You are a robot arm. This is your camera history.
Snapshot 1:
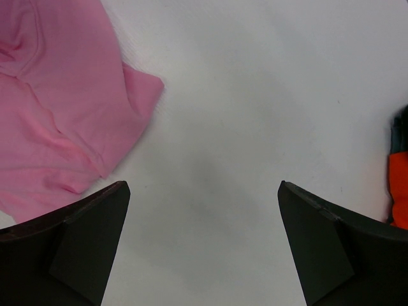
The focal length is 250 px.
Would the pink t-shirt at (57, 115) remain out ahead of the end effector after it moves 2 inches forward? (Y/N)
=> Y
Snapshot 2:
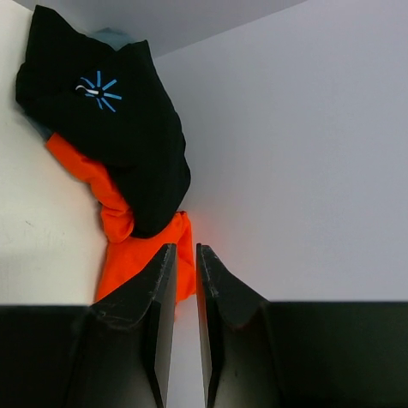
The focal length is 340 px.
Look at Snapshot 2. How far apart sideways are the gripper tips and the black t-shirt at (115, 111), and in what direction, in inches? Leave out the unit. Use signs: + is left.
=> 3.1
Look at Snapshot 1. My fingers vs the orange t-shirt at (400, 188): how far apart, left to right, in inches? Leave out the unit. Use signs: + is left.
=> -10.8
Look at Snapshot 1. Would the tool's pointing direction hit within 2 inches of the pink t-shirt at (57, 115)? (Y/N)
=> N
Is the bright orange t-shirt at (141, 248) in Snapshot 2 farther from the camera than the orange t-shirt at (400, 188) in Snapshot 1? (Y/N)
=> Y
